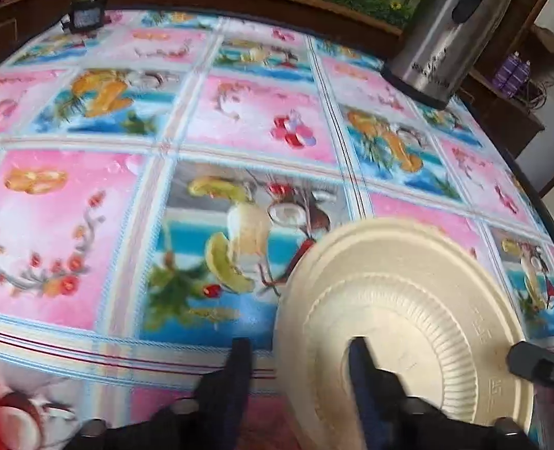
Operator: How far apart, point to point, are the table @ (x=56, y=234) and the point at (x=533, y=421)? Use a full sentence.
Robot: The direct distance between the table @ (x=56, y=234) and the point at (x=533, y=421) works out to 13.9 inches.
Operator: How far apart, point to point, are the point at (x=413, y=90) and the point at (x=314, y=326)? Use a full sentence.
Robot: The direct distance between the point at (x=413, y=90) and the point at (x=314, y=326) works out to 17.3 inches.
Operator: How far apart, point to point, are the point at (x=240, y=82) and the point at (x=58, y=394)? Use a full sentence.
Robot: The direct distance between the point at (x=240, y=82) and the point at (x=58, y=394) works out to 12.3 inches.
